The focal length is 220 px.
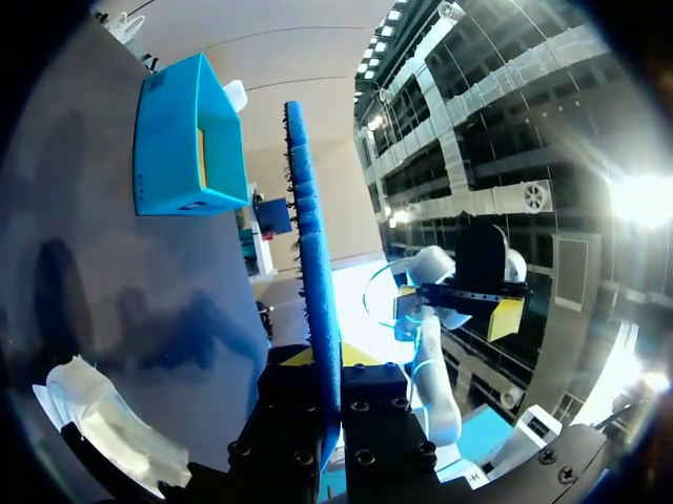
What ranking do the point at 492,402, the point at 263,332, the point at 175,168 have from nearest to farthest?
the point at 175,168
the point at 263,332
the point at 492,402

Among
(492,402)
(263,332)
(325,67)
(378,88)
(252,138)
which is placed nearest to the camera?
(263,332)

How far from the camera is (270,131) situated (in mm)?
2240

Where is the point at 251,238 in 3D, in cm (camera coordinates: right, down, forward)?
(-67.1, -15.0, 172.3)

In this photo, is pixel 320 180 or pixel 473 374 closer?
pixel 320 180

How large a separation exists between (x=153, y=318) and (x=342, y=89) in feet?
8.692

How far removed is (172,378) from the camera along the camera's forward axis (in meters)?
0.266

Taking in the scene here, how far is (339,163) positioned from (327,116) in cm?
61.3

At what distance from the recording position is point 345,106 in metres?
2.178

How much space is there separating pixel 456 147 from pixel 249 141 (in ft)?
12.754

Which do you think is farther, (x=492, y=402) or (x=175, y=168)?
(x=492, y=402)

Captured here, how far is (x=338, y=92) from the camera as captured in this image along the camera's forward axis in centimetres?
200.8

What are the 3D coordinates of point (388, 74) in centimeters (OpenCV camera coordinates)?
(153.2, -518.8, 455.7)

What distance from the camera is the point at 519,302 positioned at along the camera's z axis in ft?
0.418

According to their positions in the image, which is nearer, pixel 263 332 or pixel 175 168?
pixel 175 168

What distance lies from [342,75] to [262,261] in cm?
211.9

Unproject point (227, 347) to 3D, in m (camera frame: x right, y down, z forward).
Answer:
(-0.307, 0.259, 0.551)

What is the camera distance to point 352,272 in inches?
86.60

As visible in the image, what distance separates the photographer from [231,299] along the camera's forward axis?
2.257 ft

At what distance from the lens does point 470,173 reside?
3.713 metres

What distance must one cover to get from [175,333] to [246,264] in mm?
1491

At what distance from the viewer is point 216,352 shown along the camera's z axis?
18.53 inches

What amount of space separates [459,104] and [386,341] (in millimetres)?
4398
